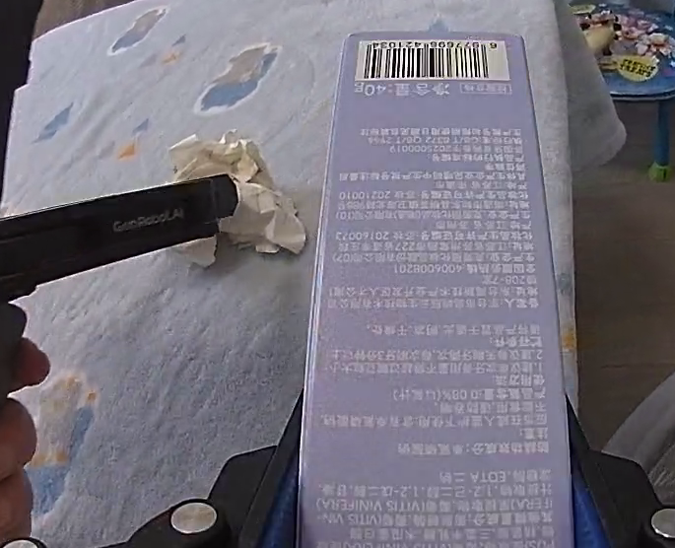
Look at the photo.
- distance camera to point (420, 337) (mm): 100
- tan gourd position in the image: not in the image
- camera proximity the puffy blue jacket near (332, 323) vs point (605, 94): puffy blue jacket not found
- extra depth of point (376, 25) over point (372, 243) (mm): 319
